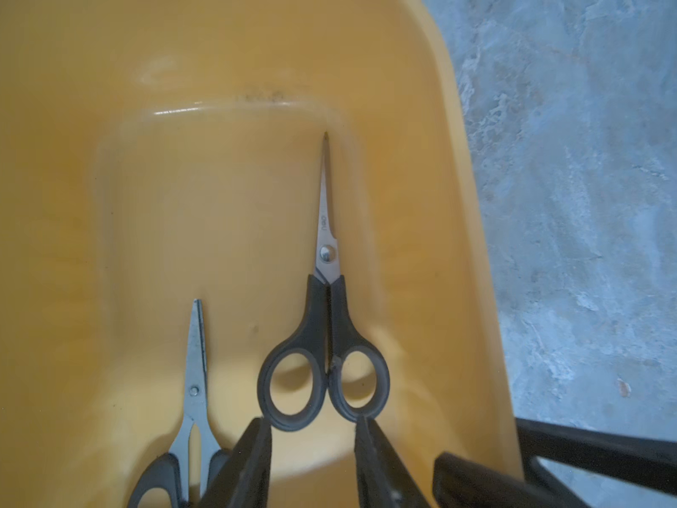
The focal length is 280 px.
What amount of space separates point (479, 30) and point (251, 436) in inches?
8.50

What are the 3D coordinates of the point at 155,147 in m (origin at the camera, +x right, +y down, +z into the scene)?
(-0.089, -0.048, 0.133)

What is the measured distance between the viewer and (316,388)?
0.124 metres

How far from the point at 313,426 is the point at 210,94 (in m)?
0.158

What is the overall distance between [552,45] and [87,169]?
0.259m

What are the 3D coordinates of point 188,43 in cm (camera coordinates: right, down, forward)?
(-6.4, -8.4, 11.9)

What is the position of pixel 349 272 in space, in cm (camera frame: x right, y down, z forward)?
(0.5, 0.9, 14.9)

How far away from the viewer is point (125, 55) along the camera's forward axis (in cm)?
11.4

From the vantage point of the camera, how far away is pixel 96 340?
0.390ft

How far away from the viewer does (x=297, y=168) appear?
144mm

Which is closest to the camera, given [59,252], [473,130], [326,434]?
[59,252]

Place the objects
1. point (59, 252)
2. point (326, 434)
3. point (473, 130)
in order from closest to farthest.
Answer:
1. point (59, 252)
2. point (326, 434)
3. point (473, 130)

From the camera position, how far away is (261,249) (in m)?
0.133

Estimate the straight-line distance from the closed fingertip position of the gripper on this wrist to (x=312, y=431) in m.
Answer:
0.049

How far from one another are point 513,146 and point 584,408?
5.47 inches

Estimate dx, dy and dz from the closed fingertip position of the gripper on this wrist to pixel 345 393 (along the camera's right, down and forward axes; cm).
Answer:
(0.9, 1.2, 4.5)

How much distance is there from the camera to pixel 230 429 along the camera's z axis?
0.418 feet

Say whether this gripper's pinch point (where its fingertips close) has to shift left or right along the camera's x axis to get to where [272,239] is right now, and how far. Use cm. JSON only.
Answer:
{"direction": "left", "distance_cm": 2.5}

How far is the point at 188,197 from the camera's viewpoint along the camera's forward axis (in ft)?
0.442

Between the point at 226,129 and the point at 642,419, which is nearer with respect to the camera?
the point at 226,129

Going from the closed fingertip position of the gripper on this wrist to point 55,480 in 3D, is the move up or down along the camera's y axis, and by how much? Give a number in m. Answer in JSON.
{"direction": "down", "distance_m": 0.031}

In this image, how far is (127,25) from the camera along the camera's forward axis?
105 mm

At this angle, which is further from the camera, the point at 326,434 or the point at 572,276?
the point at 572,276

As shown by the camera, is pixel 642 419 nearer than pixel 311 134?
No

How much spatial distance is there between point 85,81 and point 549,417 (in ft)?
0.875

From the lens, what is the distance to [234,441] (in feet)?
0.425

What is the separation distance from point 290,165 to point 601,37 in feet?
0.659
